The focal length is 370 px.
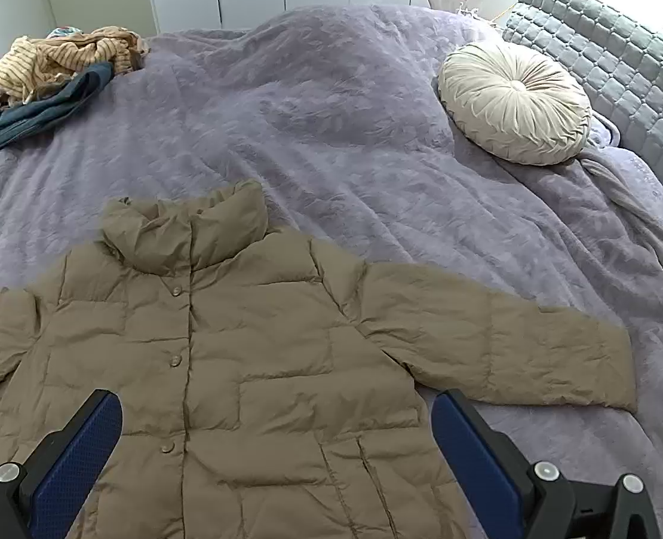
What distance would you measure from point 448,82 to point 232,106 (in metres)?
0.47

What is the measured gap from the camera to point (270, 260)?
456 mm

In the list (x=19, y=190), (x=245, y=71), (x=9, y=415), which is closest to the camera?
(x=9, y=415)

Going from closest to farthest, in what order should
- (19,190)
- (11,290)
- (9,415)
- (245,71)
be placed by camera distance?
(9,415), (11,290), (19,190), (245,71)

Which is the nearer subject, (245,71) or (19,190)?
(19,190)

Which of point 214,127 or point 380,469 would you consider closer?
point 380,469

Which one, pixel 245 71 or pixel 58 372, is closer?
pixel 58 372

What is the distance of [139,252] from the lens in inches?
16.88

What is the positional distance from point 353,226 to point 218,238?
20.1 centimetres

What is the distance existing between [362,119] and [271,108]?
0.592ft

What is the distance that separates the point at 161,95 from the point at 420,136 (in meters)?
0.59

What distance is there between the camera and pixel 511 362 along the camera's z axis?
40.0 cm

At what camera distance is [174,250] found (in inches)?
17.37

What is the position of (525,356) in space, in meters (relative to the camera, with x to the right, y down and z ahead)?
(0.248, 0.103, 0.406)

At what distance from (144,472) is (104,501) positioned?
53mm

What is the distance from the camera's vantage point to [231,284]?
1.473ft

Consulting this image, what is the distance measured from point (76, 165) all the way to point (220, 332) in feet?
1.70

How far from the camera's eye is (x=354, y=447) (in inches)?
12.88

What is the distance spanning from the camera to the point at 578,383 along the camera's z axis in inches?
15.17

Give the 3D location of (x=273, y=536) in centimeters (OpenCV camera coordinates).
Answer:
(-4.1, 23.0, 25.4)

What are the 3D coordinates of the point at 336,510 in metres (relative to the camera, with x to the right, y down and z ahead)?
(0.012, 0.214, 0.279)

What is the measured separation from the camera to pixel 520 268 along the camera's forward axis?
52.2 cm

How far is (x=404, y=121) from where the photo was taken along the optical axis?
2.238 feet
